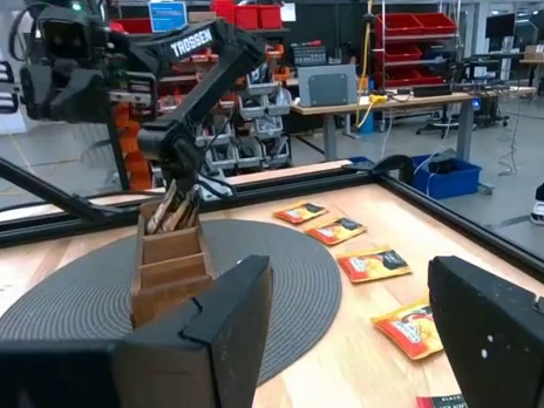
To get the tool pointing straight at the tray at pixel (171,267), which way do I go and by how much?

16.4 cm left and 15.8 cm down.

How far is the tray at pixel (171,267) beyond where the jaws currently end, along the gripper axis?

Roughly 25.8 cm.

